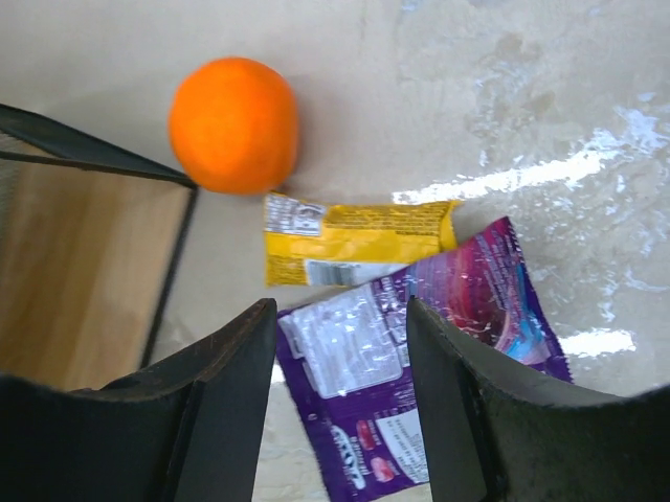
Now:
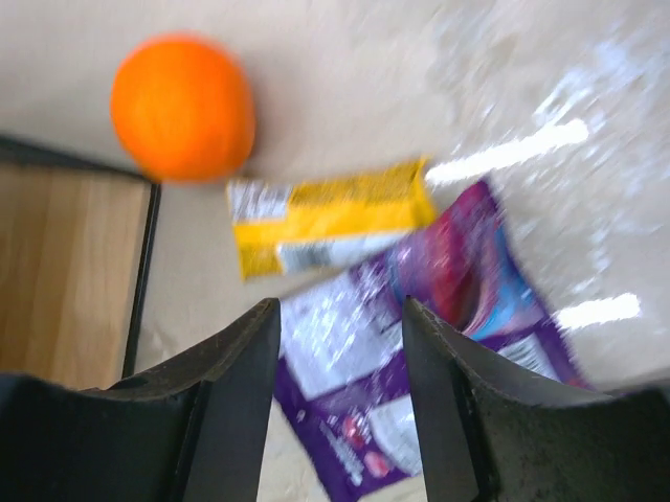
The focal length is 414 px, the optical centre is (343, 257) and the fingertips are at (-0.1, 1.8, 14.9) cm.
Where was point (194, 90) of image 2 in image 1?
[251, 110]
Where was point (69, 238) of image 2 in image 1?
[106, 229]
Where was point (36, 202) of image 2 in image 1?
[79, 189]
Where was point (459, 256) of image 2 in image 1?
[480, 283]
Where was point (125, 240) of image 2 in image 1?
[159, 236]
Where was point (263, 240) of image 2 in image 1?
[292, 251]
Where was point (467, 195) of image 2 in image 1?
[491, 228]
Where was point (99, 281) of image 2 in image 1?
[130, 271]
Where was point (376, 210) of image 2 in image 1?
[405, 238]
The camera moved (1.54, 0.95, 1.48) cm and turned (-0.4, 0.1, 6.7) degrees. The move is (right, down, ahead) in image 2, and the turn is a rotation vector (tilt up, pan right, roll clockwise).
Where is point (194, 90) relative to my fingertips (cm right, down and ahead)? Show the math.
Same point in image 1: (251, 110)
Lens distortion: small
With the camera's turn undone = (251, 110) rotated by (0.4, -0.1, -6.7) degrees = (233, 119)
Disparity in x = 233 - 194 = 39 px
Pixels from centre = 233 - 343 = -110 px
Depth = (focal length * move right - pixels from centre * move ahead) / disparity = (414 * 1.54 - (-110) * 1.48) / 39 = (637.56 - (-162.8)) / 39 = 800.36 / 39 = 20.5 cm
Right of the camera ≈ -7.5 cm
Down from the camera ≈ -8.4 cm
Offset = (right, down, depth) - fingertips = (-7.5, -8.4, 20.5) - (-0.1, 1.8, 14.9) = (-7.4, -10.2, 5.6) cm
Between the fingers? no
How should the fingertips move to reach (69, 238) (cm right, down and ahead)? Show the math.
Same point in image 1: (106, 229)
Lens distortion: small
With the camera's turn undone = (106, 229) rotated by (0.4, -0.1, -6.7) degrees = (103, 254)
Disparity in x = 103 - 69 = 34 px
Pixels from centre = 103 - 343 = -240 px
Depth = (focal length * move right - pixels from centre * move ahead) / disparity = (414 * 1.54 - (-240) * 1.48) / 34 = (637.56 - (-355.2)) / 34 = 992.76 / 34 = 29.2 cm
Right of the camera ≈ -19.6 cm
Down from the camera ≈ -1.3 cm
Offset = (right, down, depth) - fingertips = (-19.6, -1.3, 29.2) - (-0.1, 1.8, 14.9) = (-19.5, -3.1, 14.3) cm
Between the fingers? no
